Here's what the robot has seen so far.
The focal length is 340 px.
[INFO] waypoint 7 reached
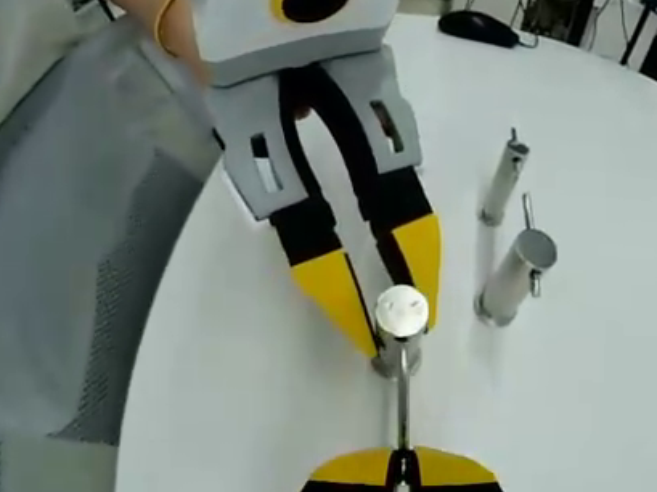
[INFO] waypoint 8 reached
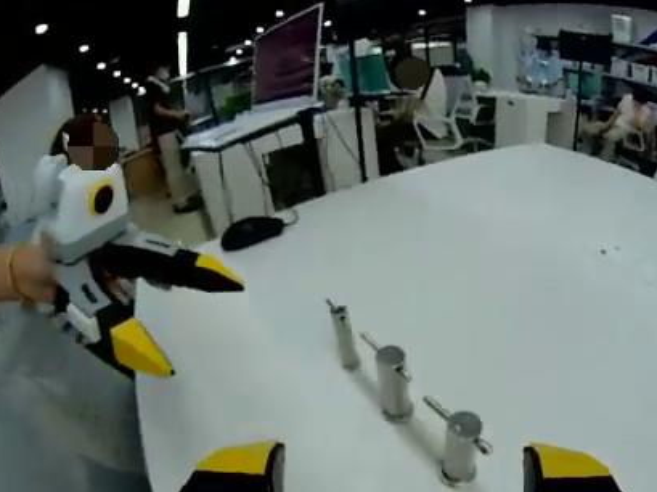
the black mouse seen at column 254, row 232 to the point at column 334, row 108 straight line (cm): 185.2
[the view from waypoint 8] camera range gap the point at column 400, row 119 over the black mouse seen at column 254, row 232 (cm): 177.0
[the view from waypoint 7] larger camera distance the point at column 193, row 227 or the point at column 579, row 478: point at column 193, row 227
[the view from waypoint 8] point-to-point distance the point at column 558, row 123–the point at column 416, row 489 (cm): 404.6
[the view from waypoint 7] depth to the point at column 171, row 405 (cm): 17.0
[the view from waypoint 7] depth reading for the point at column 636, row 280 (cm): 16.6
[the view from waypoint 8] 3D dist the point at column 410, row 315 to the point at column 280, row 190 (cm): 247.4
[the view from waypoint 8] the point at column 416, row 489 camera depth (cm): 17.4
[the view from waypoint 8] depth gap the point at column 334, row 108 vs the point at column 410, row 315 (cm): 183.3
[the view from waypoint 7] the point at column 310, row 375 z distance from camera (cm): 16.9
